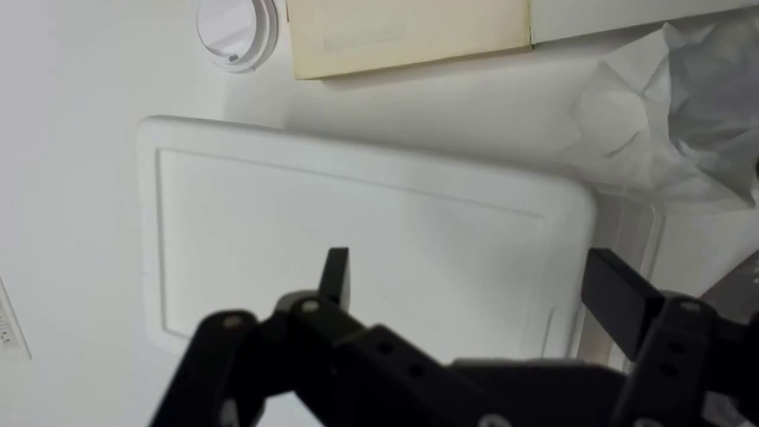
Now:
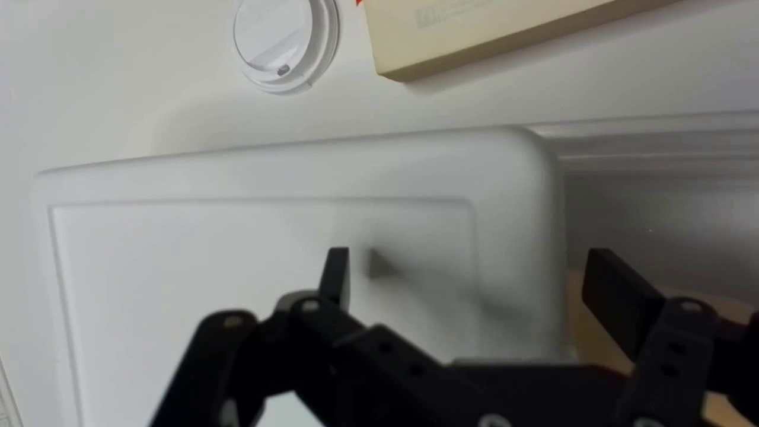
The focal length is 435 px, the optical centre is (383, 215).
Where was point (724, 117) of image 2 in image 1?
[510, 137]
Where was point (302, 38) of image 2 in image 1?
[248, 35]
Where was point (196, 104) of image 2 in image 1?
[165, 69]
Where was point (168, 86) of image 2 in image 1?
[142, 50]
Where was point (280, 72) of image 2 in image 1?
[231, 59]
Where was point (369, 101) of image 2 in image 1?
[296, 89]
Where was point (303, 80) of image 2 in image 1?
[249, 66]
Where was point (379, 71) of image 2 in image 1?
[297, 77]
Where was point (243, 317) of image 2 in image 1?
on the gripper
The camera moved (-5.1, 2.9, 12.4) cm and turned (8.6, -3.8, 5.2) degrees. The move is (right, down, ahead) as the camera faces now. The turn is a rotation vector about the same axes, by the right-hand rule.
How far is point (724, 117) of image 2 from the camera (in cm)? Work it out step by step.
Match in image 1: (510, 137)
Lens distortion: small
Without the rotation = (510, 137) rotated by (-8.6, 3.8, -5.2) degrees = (535, 190)
Disparity in x = 535 - 724 = -189 px
Pixels from centre = 535 - 383 = 152 px
Depth = (focal length · move right - pixels from centre · move ahead) / disparity = (435 · (-5.1) - 152 · 12.4) / (-189) = (-2218.5 - 1884.8) / (-189) = -4103.3 / (-189) = 21.7 cm
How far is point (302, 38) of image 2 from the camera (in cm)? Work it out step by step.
Match in image 1: (248, 35)
Lens distortion: small
Without the rotation = (248, 35) rotated by (-8.6, 3.8, -5.2) degrees = (273, 121)
Disparity in y = 121 - 38 = 83 px
Pixels from centre = 121 - 215 = -94 px
Depth = (focal length · move down - pixels from centre · move ahead) / disparity = (435 · 2.9 - (-94) · 12.4) / 83 = (1261.5 - (-1165.6)) / 83 = 2427.1 / 83 = 29.2 cm
